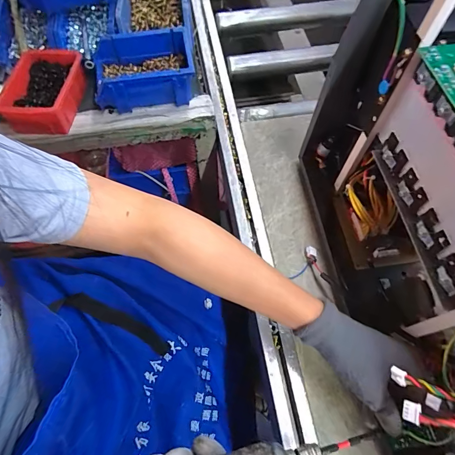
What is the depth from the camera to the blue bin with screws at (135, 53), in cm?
54.5
